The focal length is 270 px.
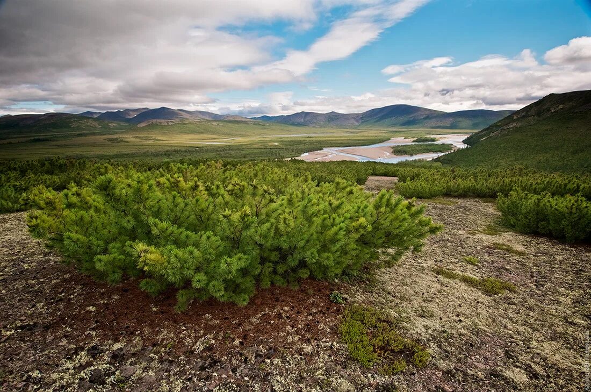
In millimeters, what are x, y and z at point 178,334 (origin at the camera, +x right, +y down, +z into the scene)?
(-2400, 2847, 5590)

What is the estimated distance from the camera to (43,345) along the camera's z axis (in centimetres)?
519

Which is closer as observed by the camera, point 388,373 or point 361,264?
point 388,373

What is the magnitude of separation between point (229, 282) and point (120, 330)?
7.84 feet

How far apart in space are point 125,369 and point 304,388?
10.4ft

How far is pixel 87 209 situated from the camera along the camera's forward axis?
21.9 ft

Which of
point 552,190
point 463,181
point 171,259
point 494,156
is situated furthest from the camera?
point 494,156

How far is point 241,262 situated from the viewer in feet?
16.5

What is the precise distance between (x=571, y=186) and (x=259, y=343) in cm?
2251

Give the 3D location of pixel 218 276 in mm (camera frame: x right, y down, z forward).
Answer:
(-1472, 1539, 5195)

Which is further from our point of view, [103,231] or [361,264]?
[361,264]

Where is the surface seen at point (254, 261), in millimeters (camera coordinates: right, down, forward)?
(-895, 1434, 6004)

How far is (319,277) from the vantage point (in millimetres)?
6668

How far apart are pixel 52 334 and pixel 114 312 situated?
1040 millimetres

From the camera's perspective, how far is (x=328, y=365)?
5086 millimetres

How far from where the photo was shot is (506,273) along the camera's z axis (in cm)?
927

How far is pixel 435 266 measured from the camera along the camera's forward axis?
9672 millimetres

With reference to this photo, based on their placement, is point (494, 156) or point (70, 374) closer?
point (70, 374)

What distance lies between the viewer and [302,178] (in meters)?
12.9

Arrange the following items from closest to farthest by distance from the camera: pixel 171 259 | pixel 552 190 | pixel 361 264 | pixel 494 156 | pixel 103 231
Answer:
1. pixel 171 259
2. pixel 103 231
3. pixel 361 264
4. pixel 552 190
5. pixel 494 156

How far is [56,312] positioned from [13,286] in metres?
2.17

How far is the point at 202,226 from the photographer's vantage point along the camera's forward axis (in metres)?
6.23

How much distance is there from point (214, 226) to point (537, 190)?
2314 centimetres
